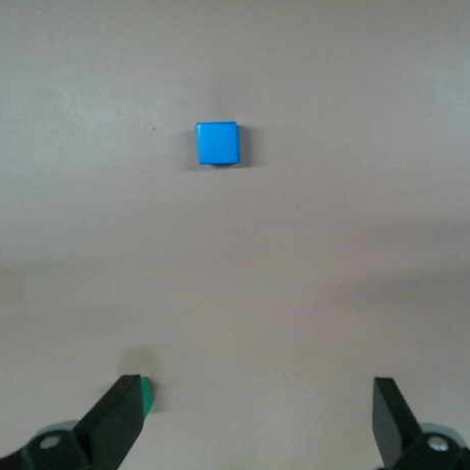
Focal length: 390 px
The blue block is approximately five centimetres in width.
